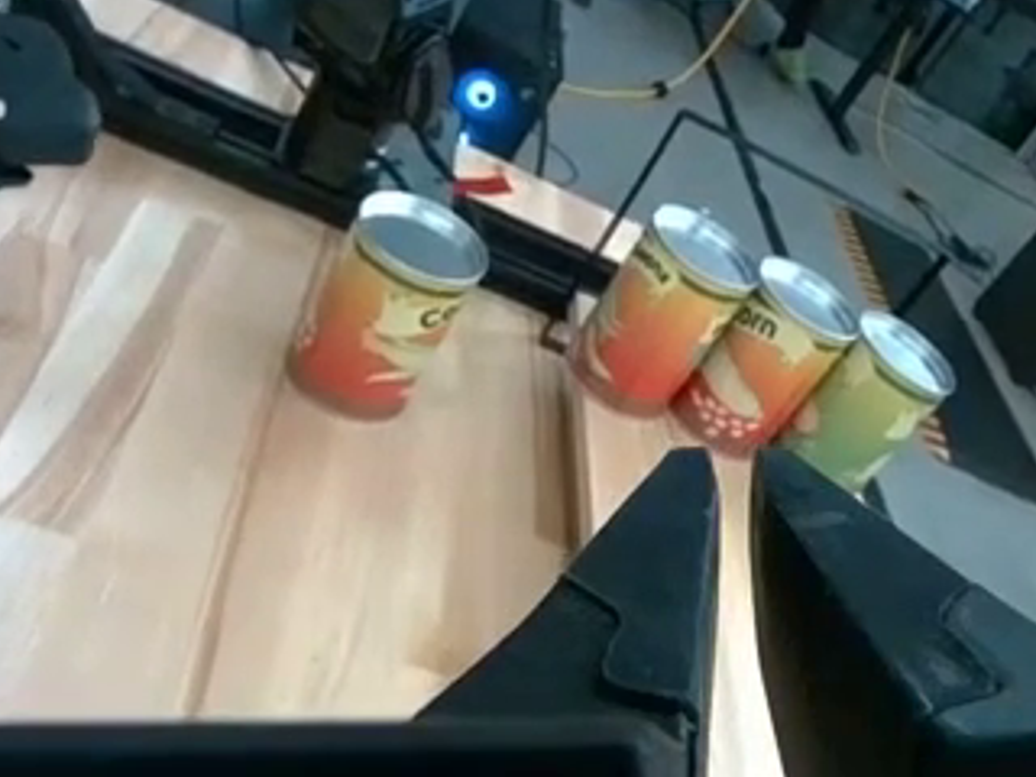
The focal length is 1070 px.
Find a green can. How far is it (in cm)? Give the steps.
Pixel: (888, 383)
Edge pixels: (831, 375), (911, 430)
Apparent span = sqrt((911 - 831)**2 + (430 - 375)**2) = 97 px
True span ~ 5.5 cm
Depth = focal length * true span / apparent span = 1070 * 5.5 / 97 = 60.7 cm
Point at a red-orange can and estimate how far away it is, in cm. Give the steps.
Pixel: (678, 289)
Edge pixels: (599, 397), (720, 229)
Apparent span = sqrt((720 - 599)**2 + (397 - 229)**2) = 207 px
True span ~ 11.2 cm
Depth = focal length * true span / apparent span = 1070 * 11.2 / 207 = 57.9 cm
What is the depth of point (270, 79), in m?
0.738
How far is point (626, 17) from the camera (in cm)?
417.2
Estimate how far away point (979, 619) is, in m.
0.070
